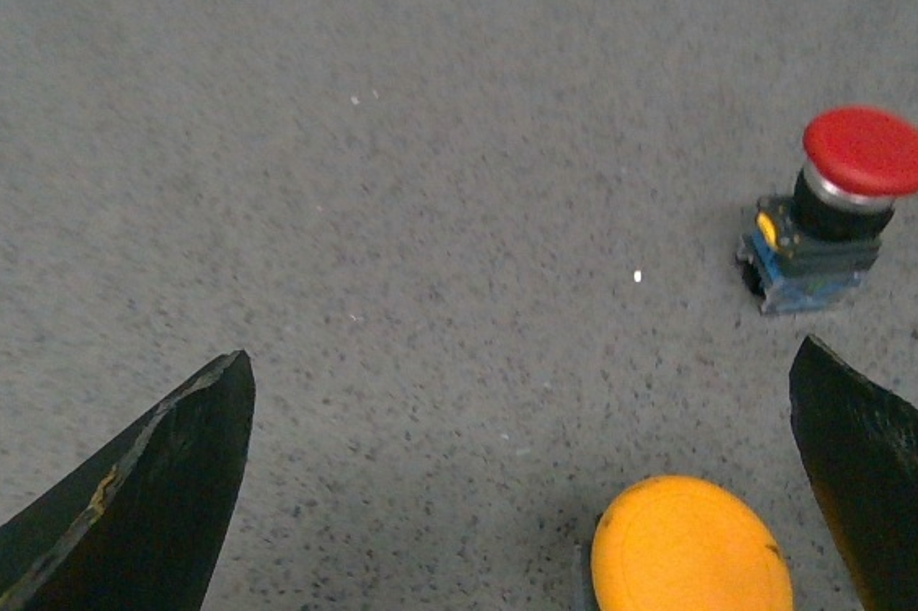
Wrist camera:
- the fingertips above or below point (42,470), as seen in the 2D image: Above.
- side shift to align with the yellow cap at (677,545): 0.036 m to the right.
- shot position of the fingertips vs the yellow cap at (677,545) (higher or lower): Higher.
